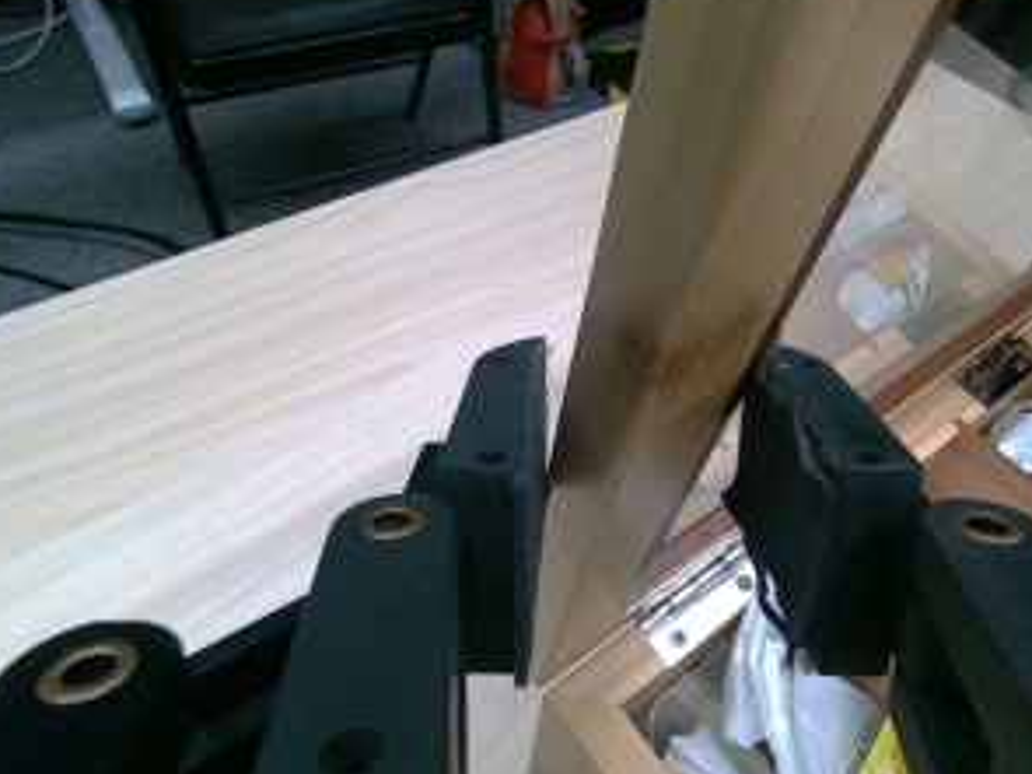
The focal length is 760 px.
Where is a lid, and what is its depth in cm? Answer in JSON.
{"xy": [809, 141], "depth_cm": 7.2}
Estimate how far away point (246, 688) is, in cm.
6.5
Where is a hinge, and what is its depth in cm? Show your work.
Pixel: (701, 600)
Edge pixels: (680, 571), (721, 624)
Size in pixels = √((721 − 680)² + (624 − 571)²) = 67 px
True size ≈ 1.6 cm
Distance from the camera = focal length × true size ÷ size in pixels = 760 × 1.6 ÷ 67 = 18.1 cm
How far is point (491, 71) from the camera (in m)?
1.098
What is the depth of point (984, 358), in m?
0.245
